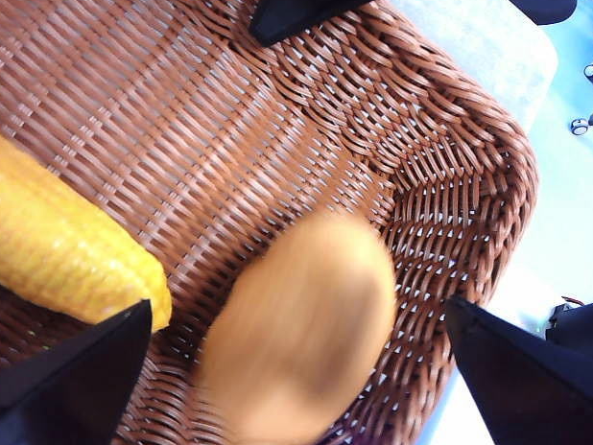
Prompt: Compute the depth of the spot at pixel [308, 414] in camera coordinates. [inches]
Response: 8.3 inches

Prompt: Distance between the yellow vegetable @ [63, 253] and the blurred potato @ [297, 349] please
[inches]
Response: 4.5 inches

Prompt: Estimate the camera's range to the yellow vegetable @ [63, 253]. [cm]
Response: 19.0 centimeters

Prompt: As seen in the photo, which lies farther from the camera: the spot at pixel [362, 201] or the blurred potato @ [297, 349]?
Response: the spot at pixel [362, 201]

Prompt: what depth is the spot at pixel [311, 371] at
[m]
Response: 0.210 meters

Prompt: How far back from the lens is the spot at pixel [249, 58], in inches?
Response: 9.1 inches

